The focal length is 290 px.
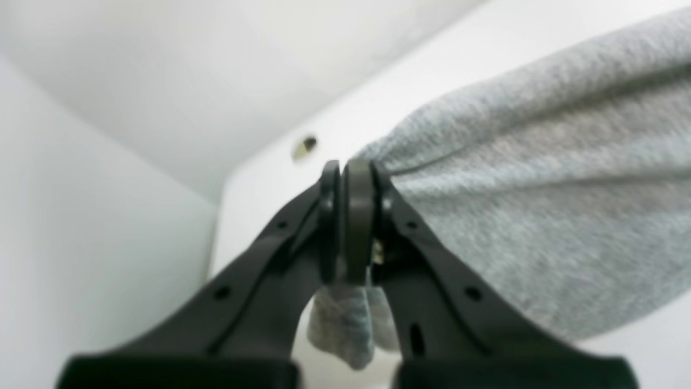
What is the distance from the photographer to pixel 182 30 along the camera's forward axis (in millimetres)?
507

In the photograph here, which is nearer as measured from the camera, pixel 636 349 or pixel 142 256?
pixel 636 349

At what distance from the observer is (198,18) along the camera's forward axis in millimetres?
497

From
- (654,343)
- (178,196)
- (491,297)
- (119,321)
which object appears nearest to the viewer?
(491,297)

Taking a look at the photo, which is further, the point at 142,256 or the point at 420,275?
the point at 142,256

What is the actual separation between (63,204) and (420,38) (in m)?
0.717

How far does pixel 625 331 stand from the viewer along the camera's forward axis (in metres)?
0.189

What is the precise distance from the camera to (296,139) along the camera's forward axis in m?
0.656

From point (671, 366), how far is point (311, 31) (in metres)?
0.602

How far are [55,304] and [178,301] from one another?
0.645 ft

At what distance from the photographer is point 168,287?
61.0 cm

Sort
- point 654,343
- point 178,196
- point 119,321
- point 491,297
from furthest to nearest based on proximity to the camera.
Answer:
1. point 178,196
2. point 119,321
3. point 654,343
4. point 491,297

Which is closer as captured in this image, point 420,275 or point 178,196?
point 420,275

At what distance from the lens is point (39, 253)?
46.1cm

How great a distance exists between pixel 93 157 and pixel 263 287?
725 mm

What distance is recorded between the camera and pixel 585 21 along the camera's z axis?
370 millimetres

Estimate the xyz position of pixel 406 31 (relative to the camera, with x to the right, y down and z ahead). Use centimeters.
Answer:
(10.4, -31.1, 54.8)

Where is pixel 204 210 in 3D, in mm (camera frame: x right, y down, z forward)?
(-382, 34, 762)

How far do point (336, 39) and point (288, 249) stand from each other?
21.87 inches

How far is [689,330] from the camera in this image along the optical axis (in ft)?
0.584

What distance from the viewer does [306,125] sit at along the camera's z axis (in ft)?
2.140

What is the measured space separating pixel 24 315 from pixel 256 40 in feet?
1.849

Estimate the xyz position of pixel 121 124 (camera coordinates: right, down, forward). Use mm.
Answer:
(-481, -153, 610)
